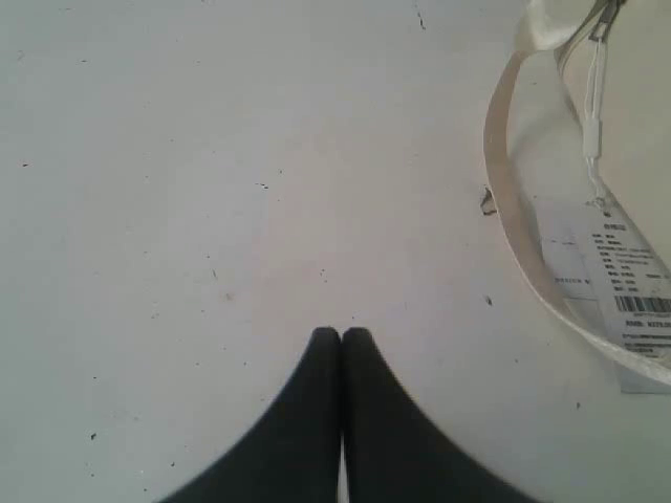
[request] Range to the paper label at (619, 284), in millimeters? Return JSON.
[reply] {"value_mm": 261}
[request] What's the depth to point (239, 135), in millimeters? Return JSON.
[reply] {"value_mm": 346}
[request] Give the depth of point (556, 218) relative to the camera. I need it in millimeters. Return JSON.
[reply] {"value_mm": 291}
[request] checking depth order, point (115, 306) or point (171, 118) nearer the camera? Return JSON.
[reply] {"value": "point (115, 306)"}
